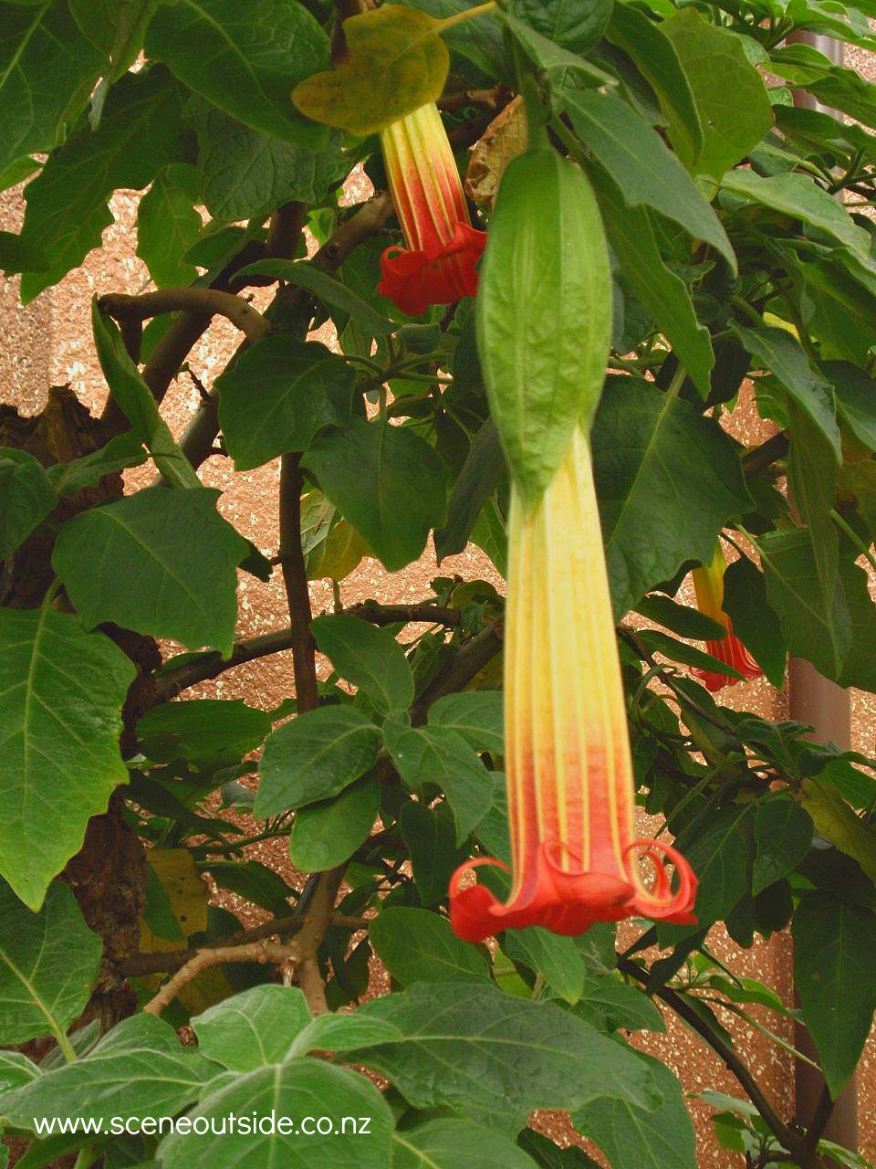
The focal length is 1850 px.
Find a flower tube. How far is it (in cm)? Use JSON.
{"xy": [566, 737], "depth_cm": 44.6}
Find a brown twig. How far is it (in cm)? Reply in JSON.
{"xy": [190, 305], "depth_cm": 68.6}
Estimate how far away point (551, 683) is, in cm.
45.0
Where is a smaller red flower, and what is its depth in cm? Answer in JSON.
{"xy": [426, 217], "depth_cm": 63.5}
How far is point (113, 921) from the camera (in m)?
0.670
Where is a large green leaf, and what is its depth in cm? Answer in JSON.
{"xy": [499, 1055], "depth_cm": 51.9}
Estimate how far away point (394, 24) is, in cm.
49.3
